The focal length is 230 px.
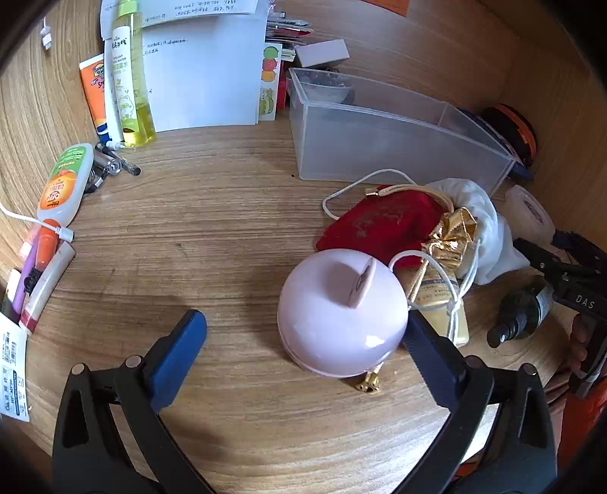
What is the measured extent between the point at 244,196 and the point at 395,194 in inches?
4.40

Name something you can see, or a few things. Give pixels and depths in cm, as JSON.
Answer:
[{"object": "red pouch", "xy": [379, 224], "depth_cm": 12.6}, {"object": "pink apple-shaped container", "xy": [341, 311], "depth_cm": 8.2}, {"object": "translucent bin", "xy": [379, 144], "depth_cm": 17.1}, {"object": "yellow bottle", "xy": [132, 87], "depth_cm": 15.9}, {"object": "wooden desk", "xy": [235, 236], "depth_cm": 15.1}]

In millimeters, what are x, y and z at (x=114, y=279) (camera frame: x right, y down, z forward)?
(-125, 21, 115)

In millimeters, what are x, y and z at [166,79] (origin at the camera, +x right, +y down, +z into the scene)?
(-163, -199, 188)

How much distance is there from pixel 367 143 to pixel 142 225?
0.186 m

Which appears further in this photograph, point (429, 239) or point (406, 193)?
point (406, 193)

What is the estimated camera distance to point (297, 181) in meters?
0.196

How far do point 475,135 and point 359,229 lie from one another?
26.7 centimetres

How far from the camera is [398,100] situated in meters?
0.267

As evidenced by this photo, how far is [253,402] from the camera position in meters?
0.091

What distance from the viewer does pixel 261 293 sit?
12.9 cm

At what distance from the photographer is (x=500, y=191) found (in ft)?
0.909

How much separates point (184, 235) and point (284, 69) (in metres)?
0.234

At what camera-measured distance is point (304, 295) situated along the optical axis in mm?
87

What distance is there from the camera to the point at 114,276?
0.116 m

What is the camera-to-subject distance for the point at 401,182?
20.9cm

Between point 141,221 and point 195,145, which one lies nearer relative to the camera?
point 141,221
